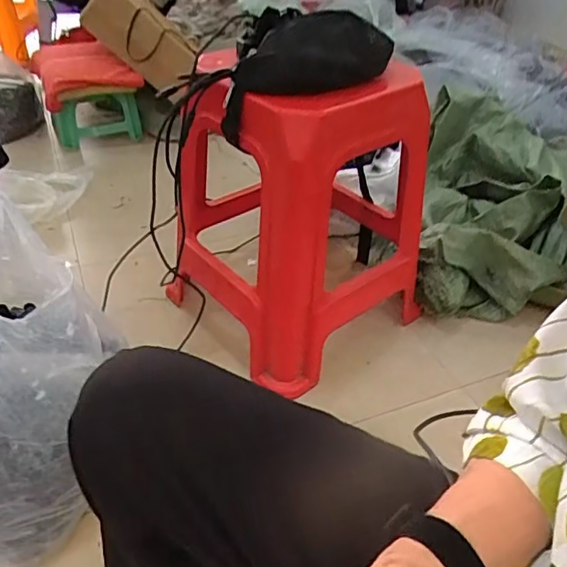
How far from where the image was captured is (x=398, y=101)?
81.8 centimetres

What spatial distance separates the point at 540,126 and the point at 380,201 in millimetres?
647

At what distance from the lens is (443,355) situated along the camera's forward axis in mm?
1058

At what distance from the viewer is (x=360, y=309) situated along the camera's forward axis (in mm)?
977

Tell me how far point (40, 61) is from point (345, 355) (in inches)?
50.38

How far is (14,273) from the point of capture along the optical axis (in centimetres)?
74.5

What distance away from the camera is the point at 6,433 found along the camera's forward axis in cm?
63.4

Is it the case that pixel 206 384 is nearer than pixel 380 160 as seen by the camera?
Yes

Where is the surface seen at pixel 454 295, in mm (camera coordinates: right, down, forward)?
(336, 24, 1073)

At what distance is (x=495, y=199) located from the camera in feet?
4.025

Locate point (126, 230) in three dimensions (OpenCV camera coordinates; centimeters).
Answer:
(-37.7, -12.8, 131.9)

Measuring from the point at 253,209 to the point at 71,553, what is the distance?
76.4 cm

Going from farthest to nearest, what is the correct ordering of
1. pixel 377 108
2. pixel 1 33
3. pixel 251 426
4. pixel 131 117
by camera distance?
1. pixel 1 33
2. pixel 131 117
3. pixel 377 108
4. pixel 251 426

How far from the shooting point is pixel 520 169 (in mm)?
1303

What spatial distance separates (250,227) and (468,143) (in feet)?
2.005

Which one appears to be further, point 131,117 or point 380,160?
point 131,117

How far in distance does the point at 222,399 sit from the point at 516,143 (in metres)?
1.209

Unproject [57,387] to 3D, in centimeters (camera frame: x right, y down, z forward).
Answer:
(-27.1, 12.5, 65.7)

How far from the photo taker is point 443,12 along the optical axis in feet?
6.814

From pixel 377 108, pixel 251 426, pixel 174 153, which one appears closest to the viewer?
pixel 251 426

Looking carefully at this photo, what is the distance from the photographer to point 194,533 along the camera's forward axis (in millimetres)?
377

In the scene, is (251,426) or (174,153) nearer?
(251,426)

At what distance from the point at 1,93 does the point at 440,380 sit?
4.505 ft
